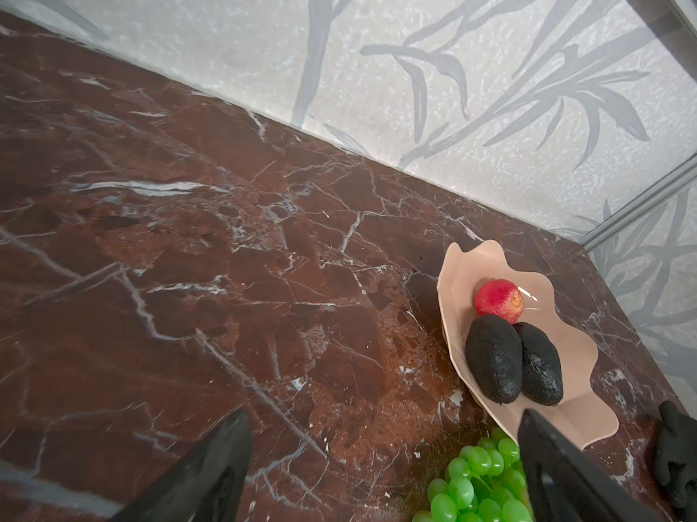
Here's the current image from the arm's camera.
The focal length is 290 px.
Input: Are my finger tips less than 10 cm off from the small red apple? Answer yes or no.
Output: No
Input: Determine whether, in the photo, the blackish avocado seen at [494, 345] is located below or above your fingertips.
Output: Above
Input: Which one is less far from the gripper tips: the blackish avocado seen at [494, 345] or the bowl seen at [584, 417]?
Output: The blackish avocado
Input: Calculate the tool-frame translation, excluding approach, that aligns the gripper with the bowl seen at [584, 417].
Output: Right 22.7 cm, down 20.8 cm
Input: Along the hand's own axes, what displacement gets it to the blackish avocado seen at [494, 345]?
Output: Right 12.2 cm, down 13.1 cm, forward 18.1 cm
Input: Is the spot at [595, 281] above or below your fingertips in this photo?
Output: Above
